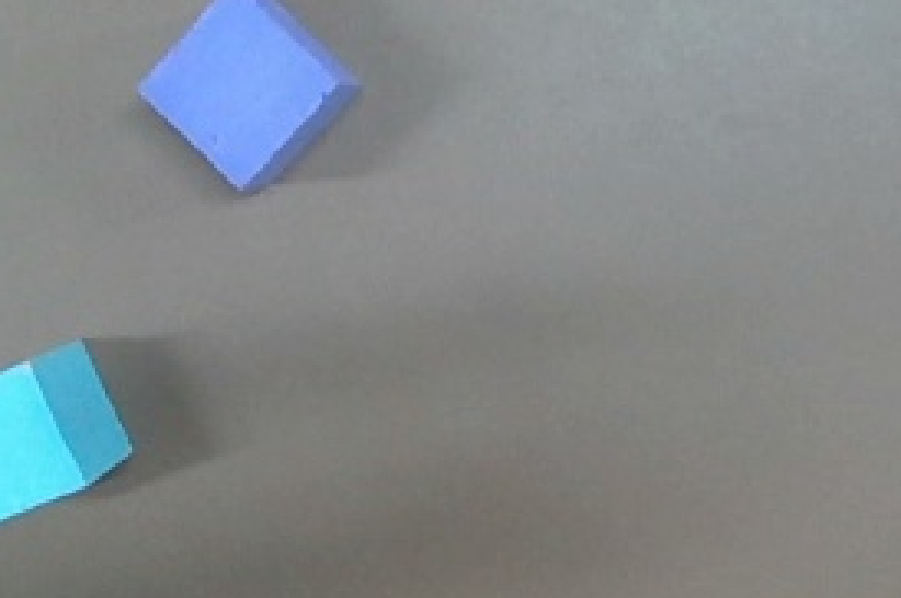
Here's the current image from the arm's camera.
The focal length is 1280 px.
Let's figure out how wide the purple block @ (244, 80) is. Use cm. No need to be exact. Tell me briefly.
The purple block @ (244, 80) is roughly 7cm across.
